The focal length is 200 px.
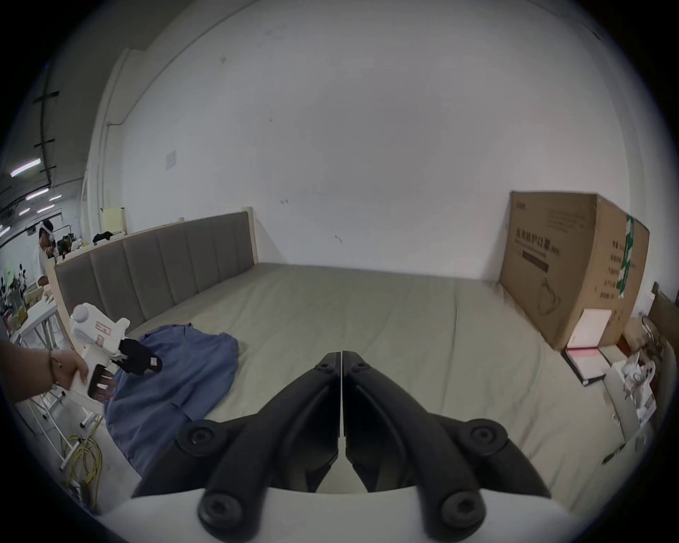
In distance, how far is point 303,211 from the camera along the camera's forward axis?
1.113 metres

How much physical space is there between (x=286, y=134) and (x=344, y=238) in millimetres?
721

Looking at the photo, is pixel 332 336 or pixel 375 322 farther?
pixel 375 322

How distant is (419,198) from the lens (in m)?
0.908

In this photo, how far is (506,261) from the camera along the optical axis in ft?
2.679

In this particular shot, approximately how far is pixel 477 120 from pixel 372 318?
43.06 inches

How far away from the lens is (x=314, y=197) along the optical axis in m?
1.067

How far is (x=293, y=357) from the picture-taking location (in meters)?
0.471

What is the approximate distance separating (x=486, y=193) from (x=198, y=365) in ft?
4.380

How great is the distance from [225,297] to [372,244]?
0.777 meters

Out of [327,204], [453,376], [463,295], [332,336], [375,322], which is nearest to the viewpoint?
[453,376]

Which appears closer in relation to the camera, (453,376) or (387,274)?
(453,376)

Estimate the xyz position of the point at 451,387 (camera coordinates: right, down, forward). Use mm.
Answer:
(245, 255, 348)

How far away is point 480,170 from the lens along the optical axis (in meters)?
0.757

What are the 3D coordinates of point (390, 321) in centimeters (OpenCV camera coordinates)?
(16.5, 15.8, 61.6)

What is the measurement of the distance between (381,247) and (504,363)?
79.7cm

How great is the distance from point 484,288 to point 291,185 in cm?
117.5

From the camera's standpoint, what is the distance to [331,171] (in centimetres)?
98.9

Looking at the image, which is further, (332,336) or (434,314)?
(434,314)

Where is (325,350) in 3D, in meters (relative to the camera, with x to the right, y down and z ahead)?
(-0.035, 0.206, 0.497)

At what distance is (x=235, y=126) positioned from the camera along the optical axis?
1.040 metres

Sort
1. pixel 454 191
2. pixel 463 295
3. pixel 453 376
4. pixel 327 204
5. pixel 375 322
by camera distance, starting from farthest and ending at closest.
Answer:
pixel 327 204 → pixel 454 191 → pixel 463 295 → pixel 375 322 → pixel 453 376

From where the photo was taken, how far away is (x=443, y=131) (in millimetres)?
750
